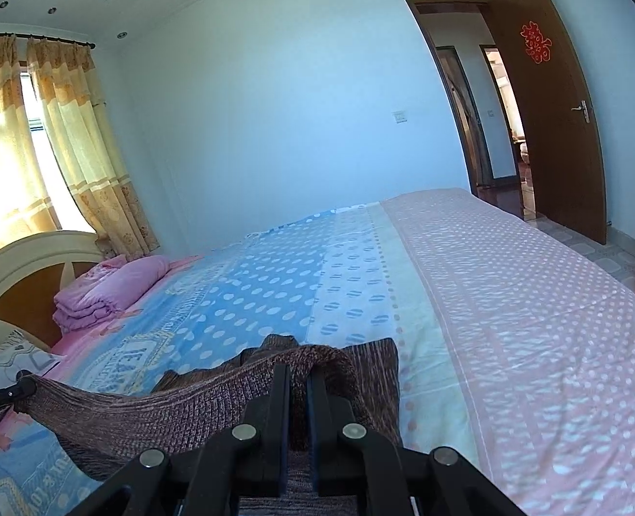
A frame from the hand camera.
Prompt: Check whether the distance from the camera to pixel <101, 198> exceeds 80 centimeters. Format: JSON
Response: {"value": true}

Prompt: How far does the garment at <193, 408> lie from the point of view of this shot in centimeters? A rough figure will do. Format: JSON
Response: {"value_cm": 14}

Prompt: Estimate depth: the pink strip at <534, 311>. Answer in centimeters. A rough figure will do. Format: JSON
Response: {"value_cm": 36}

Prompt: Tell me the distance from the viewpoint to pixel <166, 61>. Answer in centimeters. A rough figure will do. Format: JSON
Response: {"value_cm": 191}

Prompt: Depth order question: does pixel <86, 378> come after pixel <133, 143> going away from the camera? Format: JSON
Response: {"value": false}

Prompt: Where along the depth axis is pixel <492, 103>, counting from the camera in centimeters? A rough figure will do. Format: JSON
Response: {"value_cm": 311}

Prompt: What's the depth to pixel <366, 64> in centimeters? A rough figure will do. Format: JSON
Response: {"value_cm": 188}

